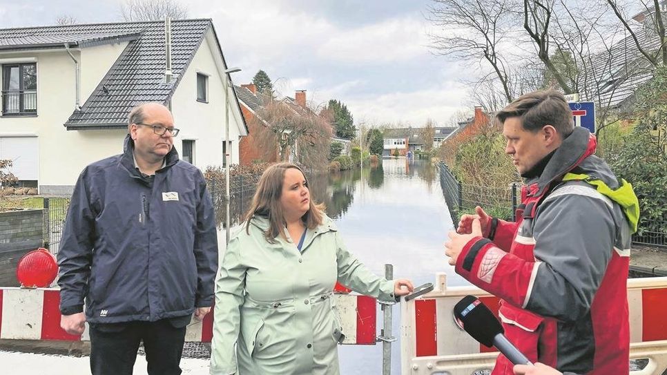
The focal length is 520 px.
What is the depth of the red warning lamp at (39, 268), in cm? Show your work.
Edges: (16, 268), (58, 268)
Physical size ≈ 27.3 cm
Size in pixels = 58 − 16 = 42 px
Distance = focal length × physical size / size in pixels = 520 × 27.3 / 42 = 338.0 cm
